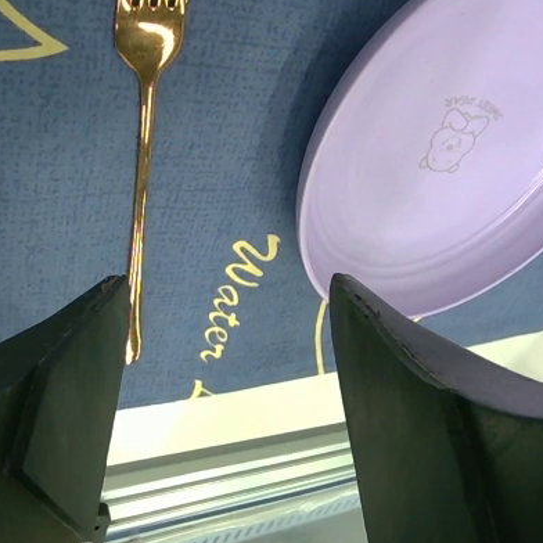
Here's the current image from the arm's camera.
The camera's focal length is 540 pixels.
Input: Check whether the lilac plate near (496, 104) lies right of the TCP. Return JSON.
Output: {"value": true}
Input: Does the gold metal fork appear on the left or right relative to the tool tip? Return JSON.
Output: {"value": "left"}
Input: left or right of the jaws: the blue placemat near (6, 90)
Return JSON.
Output: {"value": "left"}
Input: Distance from the jaw tips to the gold metal fork along the approach axis, in cm? Return JSON.
Output: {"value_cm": 8.0}
